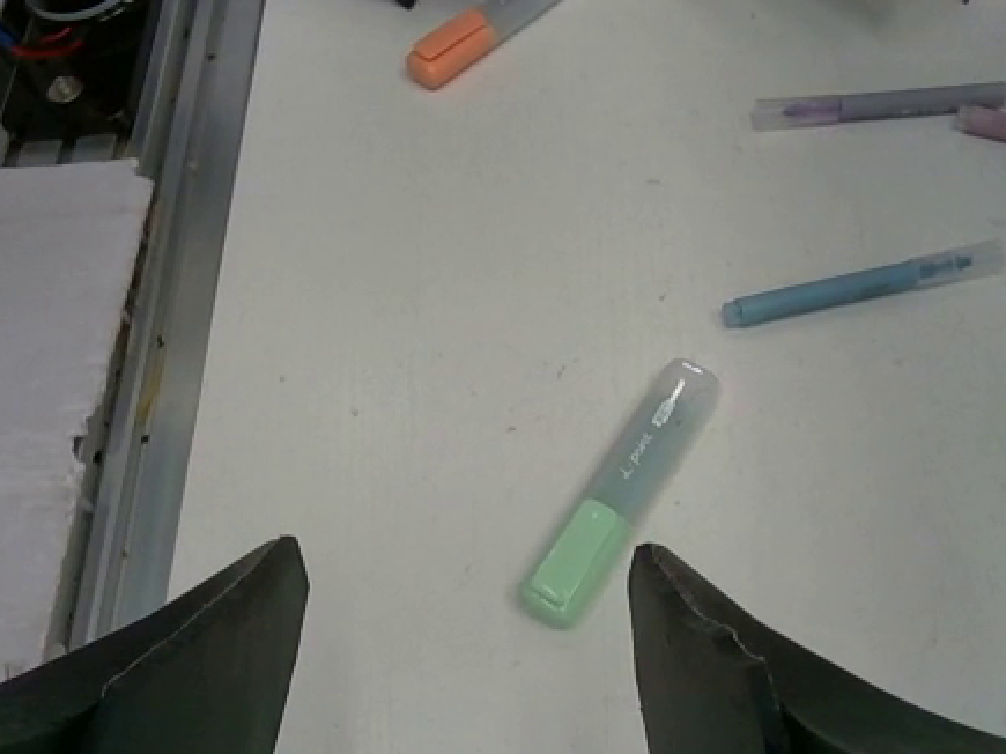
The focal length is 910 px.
Q1. Let me know the depth of the green highlighter.
a: 33.5 centimeters b: 71.5 centimeters
A1. a

Q2. Can you tell whether the green highlighter is broader than 4.3 centimeters?
a: Yes b: No
A2. b

